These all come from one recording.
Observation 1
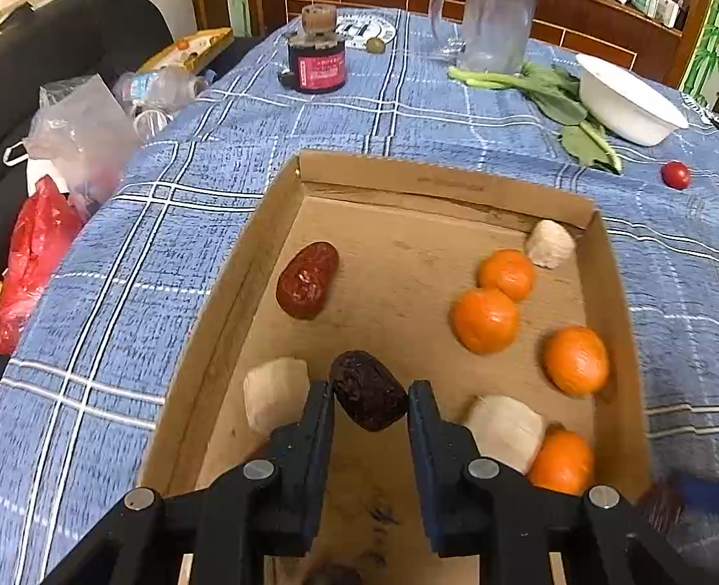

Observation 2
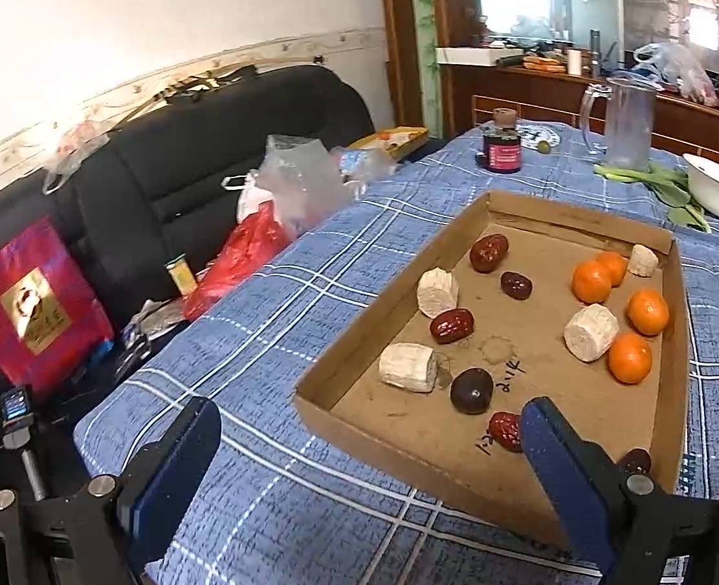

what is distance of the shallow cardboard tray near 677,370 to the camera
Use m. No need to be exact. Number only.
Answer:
0.19
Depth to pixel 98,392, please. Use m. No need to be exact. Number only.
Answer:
0.69
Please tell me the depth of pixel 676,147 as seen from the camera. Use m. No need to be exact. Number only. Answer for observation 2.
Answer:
0.77
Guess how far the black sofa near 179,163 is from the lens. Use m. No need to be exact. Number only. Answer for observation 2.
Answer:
0.99
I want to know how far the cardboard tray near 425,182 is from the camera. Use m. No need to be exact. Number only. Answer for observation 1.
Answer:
0.24
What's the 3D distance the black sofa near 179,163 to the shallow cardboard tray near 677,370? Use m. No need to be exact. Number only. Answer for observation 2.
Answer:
1.14
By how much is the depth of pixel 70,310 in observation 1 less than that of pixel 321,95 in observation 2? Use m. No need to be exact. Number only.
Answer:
1.05
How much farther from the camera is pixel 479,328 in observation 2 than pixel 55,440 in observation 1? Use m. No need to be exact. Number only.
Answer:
0.12
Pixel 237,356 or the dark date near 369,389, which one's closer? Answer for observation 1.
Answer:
dark date near 369,389
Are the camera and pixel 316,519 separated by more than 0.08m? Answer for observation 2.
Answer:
Yes.
